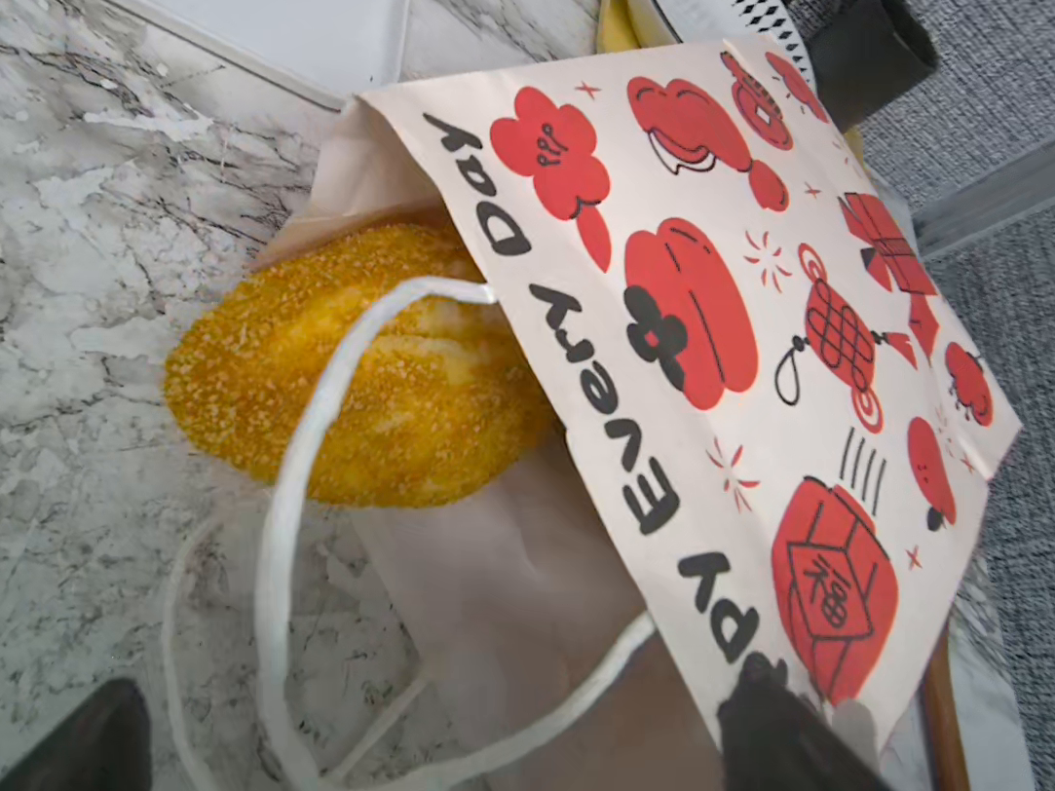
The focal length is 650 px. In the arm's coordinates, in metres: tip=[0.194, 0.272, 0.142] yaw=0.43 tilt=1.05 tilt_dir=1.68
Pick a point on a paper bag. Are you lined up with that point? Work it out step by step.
Paper bag: pixel (772, 391)
Spot straight below the gripper: (221, 726)
Gap right in the image ≈ 0.133 m
Gap up in the image ≈ 0.090 m
Image right, in the arm's axes = (cos(yaw), sin(yaw)) = (cos(0.43), sin(0.43)) = (0.909, 0.417)
Image up, in the arm's axes = (-sin(yaw), cos(yaw)) = (-0.417, 0.909)
Move = gap right * image right + gap up * image up = 0.133 * (0.909, 0.417) + 0.090 * (-0.417, 0.909) = (0.083, 0.137) m
Goal = tip + move = (0.194, 0.272) + (0.083, 0.137) = (0.277, 0.409) m
Length of the move = sqrt(0.083^2 + 0.137^2) = 0.160 m
Lined up (within 0.02 m)? 0.160 >= 0.02, so no
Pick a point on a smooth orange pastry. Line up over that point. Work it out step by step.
Smooth orange pastry: pixel (448, 406)
Spot straight below the gripper: (221, 726)
Gap right in the image ≈ 0.045 m
Gap up in the image ≈ 0.085 m
Image right, in the arm's axes = (cos(yaw), sin(yaw)) = (cos(0.43), sin(0.43)) = (0.909, 0.417)
Image up, in the arm's axes = (-sin(yaw), cos(yaw)) = (-0.417, 0.909)
Move = gap right * image right + gap up * image up = 0.045 * (0.909, 0.417) + 0.085 * (-0.417, 0.909) = (0.005, 0.096) m
Goal = tip + move = (0.194, 0.272) + (0.005, 0.096) = (0.199, 0.368) m
Length of the move = sqrt(0.005^2 + 0.096^2) = 0.096 m
Already lined up (within 0.02 m)? 0.096 >= 0.02, so no
